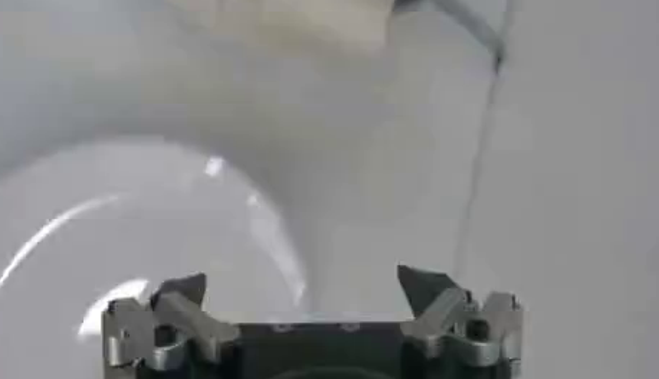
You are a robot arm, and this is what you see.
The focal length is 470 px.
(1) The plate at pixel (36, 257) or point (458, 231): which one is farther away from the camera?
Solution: It would be point (458, 231).
